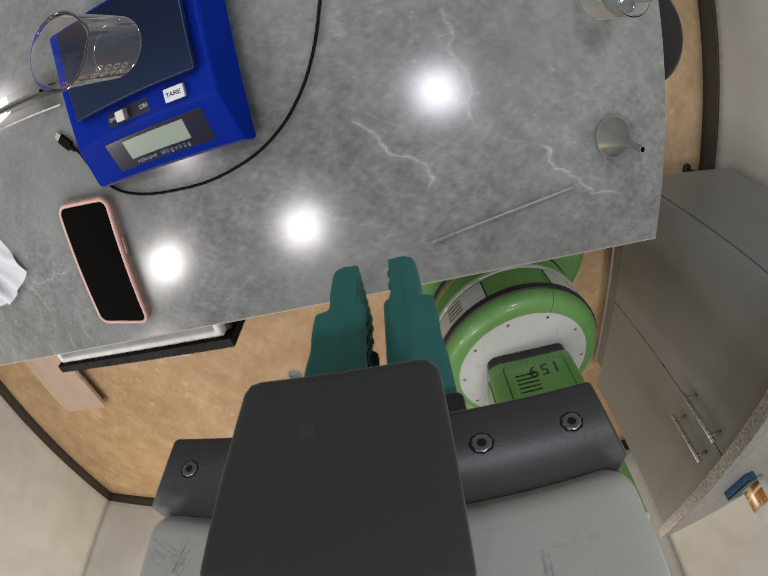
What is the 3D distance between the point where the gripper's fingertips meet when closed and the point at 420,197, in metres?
0.193

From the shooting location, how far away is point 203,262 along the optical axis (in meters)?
0.357

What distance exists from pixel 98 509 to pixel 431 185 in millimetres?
3504

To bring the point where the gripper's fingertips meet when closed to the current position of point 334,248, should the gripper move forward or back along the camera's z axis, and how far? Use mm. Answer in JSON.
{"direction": "forward", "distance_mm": 197}

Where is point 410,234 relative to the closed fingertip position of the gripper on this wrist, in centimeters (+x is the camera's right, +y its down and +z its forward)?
(2.6, -5.0, 19.2)

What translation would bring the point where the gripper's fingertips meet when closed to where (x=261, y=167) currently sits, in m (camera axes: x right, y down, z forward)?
(-0.104, -0.105, 0.151)

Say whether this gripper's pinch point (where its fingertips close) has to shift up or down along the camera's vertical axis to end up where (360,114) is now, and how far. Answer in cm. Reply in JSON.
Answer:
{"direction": "up", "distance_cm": 14.2}

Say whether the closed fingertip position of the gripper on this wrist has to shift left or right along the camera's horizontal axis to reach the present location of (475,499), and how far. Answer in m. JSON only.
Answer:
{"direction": "right", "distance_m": 0.017}

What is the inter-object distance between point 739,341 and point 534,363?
0.489 meters

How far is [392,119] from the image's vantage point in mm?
292

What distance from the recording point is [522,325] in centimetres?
75.1

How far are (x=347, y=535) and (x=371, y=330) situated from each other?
11.7 centimetres

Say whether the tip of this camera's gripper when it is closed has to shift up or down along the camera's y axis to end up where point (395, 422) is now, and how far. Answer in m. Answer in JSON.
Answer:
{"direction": "down", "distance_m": 0.016}

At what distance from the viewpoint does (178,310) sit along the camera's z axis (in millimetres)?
388

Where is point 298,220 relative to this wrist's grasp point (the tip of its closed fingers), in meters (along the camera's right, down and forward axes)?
(-0.076, -0.062, 0.180)

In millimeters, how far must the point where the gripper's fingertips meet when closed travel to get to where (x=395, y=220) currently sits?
194

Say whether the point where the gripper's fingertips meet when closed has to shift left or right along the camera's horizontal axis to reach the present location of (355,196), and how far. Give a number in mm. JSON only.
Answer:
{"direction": "left", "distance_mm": 23}

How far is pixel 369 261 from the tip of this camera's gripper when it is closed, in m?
0.208

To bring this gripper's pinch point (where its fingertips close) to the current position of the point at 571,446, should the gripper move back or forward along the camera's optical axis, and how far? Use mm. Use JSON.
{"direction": "back", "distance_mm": 100}

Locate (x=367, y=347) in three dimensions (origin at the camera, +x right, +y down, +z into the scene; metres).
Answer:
(-0.006, 0.021, 0.136)
